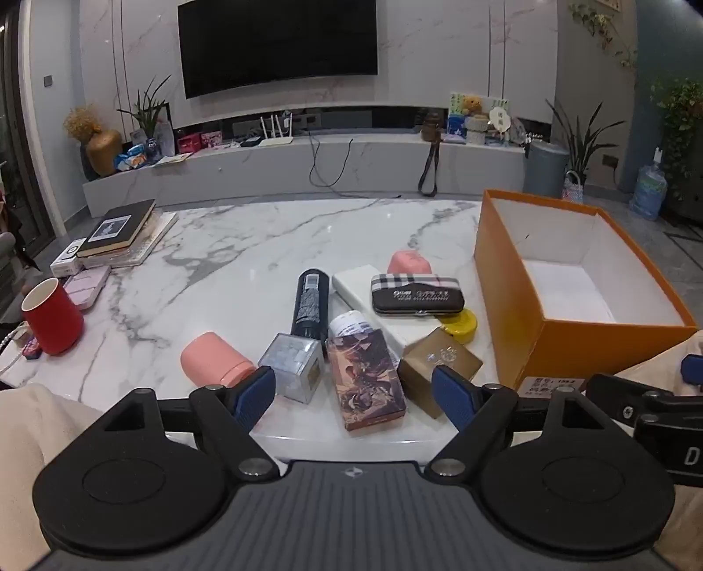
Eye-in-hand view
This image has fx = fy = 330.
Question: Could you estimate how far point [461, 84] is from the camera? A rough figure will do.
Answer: 1.6 meters

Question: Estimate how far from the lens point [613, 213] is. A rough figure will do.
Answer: 1.7 meters

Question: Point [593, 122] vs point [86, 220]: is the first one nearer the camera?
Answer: Yep

